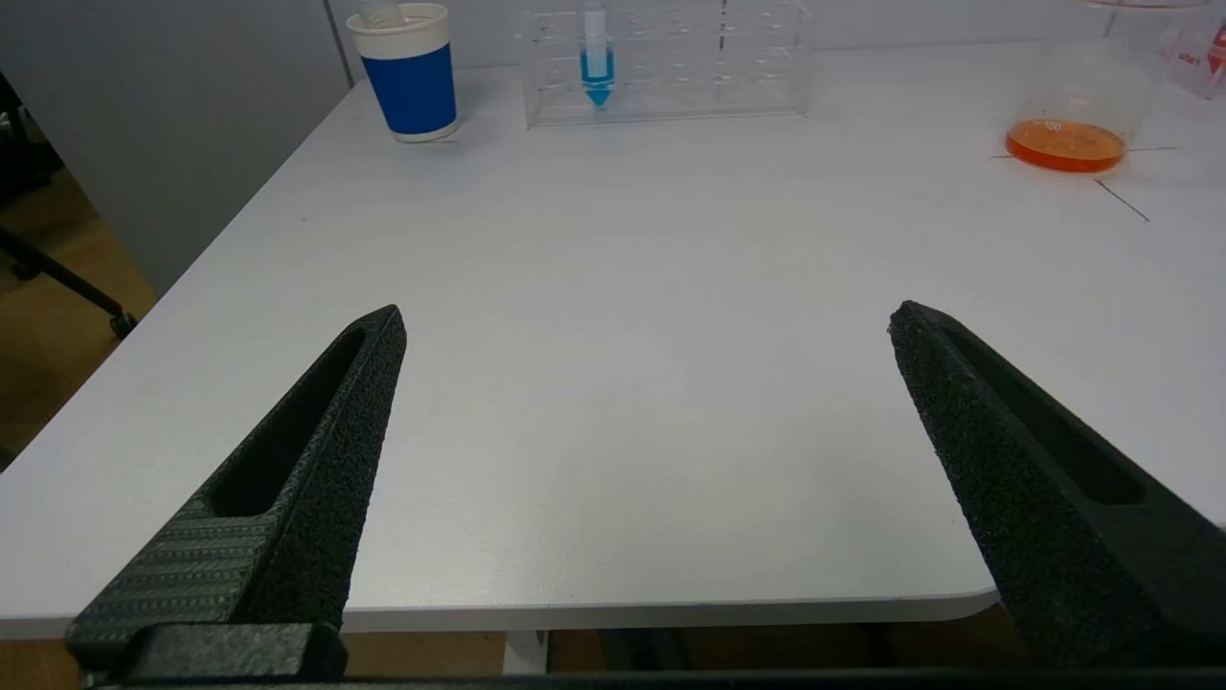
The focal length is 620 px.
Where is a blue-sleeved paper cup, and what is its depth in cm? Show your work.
Location: (412, 71)
Edge pixels: (367, 74), (452, 67)
Apparent span = sqrt((452 - 367)^2 + (74 - 67)^2) = 85 px
Actual span ≈ 6.6 cm
Distance = focal length * actual span / apparent span = 620 * 6.6 / 85 = 48.1 cm
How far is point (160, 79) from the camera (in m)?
0.759
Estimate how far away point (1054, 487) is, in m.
0.077
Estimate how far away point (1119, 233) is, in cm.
36.6
